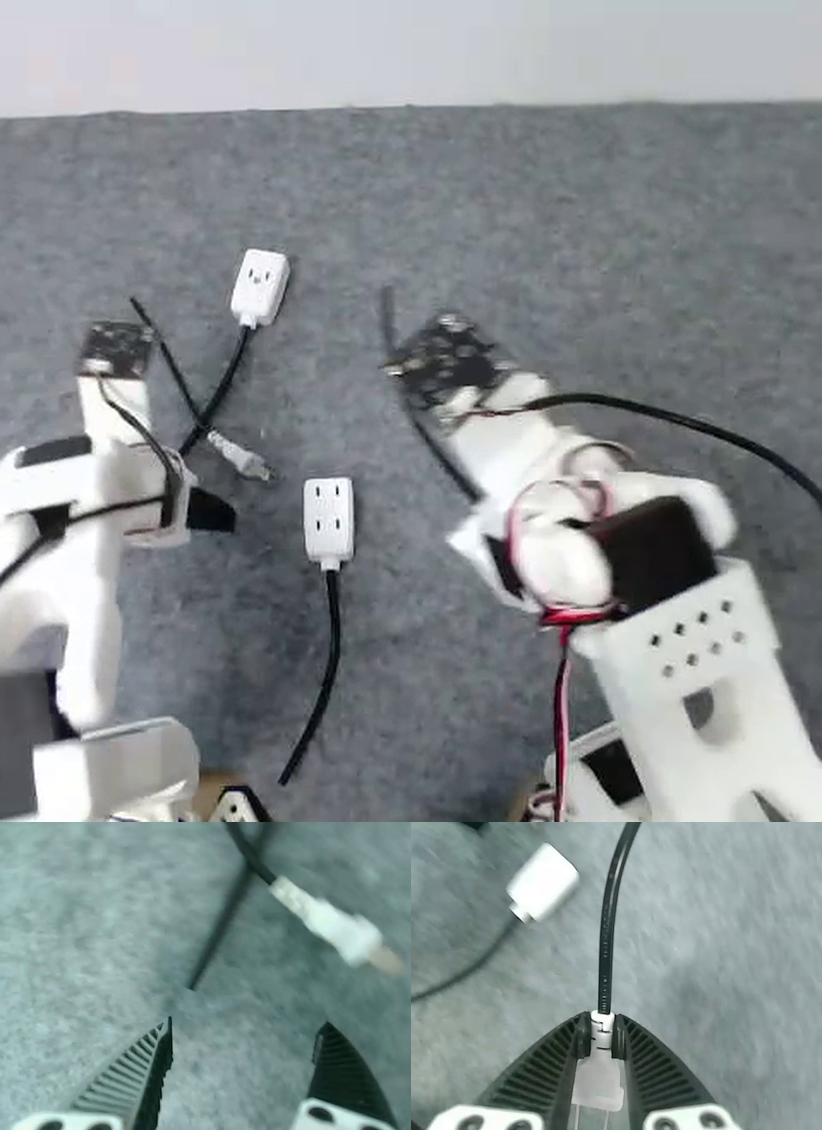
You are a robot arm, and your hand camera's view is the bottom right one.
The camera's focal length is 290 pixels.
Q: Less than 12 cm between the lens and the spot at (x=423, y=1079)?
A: no
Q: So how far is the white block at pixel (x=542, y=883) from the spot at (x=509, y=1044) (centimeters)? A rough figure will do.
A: 13 cm
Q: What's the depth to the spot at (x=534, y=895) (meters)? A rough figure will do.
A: 0.22 m
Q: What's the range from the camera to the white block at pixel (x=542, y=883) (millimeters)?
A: 225 mm
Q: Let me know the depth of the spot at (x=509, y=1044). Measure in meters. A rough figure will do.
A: 0.24 m
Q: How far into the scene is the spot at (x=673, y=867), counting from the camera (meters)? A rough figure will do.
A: 0.26 m
